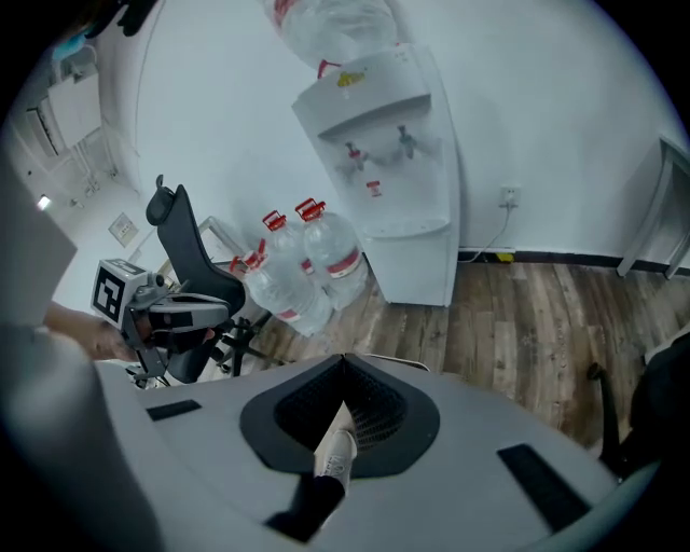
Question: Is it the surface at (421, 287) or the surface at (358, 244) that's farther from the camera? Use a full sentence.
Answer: Of the surface at (421, 287) and the surface at (358, 244), the camera is farther from the surface at (358, 244).

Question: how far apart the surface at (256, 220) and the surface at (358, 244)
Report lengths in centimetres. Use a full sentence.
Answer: The 3D distance between the surface at (256, 220) and the surface at (358, 244) comes to 85.0 centimetres.

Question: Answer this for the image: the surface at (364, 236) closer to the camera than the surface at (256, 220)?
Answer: Yep.

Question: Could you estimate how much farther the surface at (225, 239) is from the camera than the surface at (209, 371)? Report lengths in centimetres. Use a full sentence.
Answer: The distance from the camera to the surface at (225, 239) exceeds that to the surface at (209, 371) by 49.1 centimetres.

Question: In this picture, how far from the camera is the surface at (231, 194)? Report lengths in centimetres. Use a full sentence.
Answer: Judging by eye, the surface at (231, 194) is 98.8 centimetres from the camera.

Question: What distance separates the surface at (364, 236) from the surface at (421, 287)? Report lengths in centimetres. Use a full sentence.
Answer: The vector from the surface at (364, 236) to the surface at (421, 287) has a length of 30.6 centimetres.

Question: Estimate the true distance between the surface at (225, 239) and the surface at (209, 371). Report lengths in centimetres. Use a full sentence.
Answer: The Euclidean distance from the surface at (225, 239) to the surface at (209, 371) measures 128.7 centimetres.

